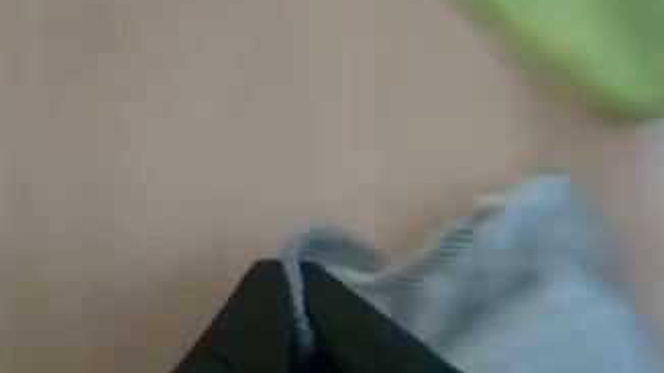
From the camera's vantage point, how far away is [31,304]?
0.132 metres

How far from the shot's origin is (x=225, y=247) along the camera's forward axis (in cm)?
15.5

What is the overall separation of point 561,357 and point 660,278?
6.0cm

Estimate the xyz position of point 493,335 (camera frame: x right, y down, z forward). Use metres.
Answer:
(0.037, 0.035, 0.165)

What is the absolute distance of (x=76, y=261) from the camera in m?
0.138

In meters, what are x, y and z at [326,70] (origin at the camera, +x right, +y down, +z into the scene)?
(-0.002, -0.030, 0.176)

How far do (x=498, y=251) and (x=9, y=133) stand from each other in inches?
4.75

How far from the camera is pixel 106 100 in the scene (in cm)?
14.7

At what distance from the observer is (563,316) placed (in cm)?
17.7

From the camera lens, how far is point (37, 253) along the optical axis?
0.134 metres

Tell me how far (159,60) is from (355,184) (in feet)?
0.193

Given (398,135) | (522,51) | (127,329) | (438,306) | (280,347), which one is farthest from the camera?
(522,51)

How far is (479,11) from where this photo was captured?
0.203 metres

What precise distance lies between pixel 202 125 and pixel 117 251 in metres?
0.037

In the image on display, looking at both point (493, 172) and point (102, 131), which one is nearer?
point (102, 131)

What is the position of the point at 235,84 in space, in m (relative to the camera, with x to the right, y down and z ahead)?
(-0.024, -0.025, 0.163)

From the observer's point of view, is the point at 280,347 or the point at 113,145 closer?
the point at 280,347

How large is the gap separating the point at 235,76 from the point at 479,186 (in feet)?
0.247

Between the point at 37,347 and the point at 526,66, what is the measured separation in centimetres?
15.7

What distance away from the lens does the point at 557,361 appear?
17.4 cm

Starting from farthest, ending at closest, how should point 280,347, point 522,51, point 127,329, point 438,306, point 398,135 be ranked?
point 522,51 > point 398,135 > point 438,306 > point 127,329 > point 280,347

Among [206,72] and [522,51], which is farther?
[522,51]

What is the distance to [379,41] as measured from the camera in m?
0.185
